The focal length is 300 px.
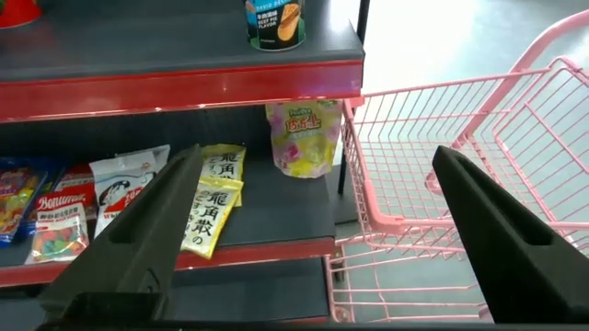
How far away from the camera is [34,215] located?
0.68 m

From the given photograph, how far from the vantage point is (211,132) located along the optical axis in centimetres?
77.8

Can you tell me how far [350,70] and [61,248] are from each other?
0.68m

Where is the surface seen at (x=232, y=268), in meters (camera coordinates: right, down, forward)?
(-0.202, 0.337, 1.007)

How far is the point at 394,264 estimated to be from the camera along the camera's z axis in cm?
109.3

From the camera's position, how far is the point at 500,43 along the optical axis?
2273 millimetres

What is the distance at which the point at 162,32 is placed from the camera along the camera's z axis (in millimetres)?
366

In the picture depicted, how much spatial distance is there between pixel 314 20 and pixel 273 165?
448 millimetres

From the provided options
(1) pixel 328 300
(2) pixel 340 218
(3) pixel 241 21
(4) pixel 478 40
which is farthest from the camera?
(4) pixel 478 40

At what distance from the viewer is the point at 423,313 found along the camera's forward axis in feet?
3.23

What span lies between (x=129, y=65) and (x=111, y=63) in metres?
0.02

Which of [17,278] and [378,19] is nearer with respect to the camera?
[17,278]

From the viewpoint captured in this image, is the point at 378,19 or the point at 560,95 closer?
the point at 560,95

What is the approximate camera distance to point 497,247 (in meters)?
0.09

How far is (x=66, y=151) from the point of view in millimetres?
785

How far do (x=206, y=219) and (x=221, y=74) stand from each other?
405 mm

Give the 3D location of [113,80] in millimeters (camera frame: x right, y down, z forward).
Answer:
(-186, -89, 312)
